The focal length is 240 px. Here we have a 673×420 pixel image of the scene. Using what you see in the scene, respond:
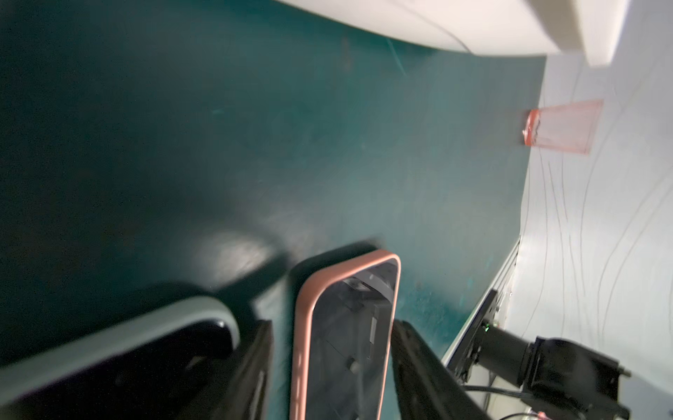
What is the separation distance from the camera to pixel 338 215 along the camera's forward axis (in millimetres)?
117

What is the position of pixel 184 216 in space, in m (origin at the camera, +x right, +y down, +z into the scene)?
(-0.045, 0.004, 0.072)

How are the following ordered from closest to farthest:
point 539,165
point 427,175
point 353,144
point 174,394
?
1. point 174,394
2. point 353,144
3. point 427,175
4. point 539,165

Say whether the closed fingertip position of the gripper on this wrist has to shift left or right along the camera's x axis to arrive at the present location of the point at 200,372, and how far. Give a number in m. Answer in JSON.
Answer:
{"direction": "left", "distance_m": 0.042}

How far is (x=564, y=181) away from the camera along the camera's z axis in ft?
1.534

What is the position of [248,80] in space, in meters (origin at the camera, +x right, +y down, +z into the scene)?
(-0.028, -0.038, 0.078)

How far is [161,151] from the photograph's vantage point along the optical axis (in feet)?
0.214

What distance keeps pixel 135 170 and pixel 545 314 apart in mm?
791

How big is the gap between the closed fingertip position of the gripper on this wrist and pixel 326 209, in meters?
0.051

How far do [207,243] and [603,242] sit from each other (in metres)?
0.683

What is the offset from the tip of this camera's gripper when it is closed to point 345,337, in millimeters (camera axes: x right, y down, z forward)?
(6, 15, 27)

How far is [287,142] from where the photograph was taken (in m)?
0.091

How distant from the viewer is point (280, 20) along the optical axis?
8.2 cm

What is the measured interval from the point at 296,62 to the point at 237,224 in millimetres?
60

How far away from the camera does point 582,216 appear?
0.465 metres

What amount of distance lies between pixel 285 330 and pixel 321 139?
0.268ft

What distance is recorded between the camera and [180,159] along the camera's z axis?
6.9 centimetres

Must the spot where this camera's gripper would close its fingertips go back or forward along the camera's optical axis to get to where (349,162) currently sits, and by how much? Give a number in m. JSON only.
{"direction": "forward", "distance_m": 0.021}

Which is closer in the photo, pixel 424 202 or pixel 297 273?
pixel 297 273

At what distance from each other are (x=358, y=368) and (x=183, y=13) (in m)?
0.165

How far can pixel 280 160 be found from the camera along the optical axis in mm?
91

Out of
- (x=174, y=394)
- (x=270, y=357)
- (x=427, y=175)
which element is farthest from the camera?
(x=427, y=175)

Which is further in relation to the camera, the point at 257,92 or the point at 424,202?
the point at 424,202

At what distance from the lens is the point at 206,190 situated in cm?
7.5

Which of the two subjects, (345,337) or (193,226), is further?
(345,337)

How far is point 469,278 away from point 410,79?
0.863 feet

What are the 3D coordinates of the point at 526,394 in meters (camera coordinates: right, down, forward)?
(0.261, 0.241, 0.317)
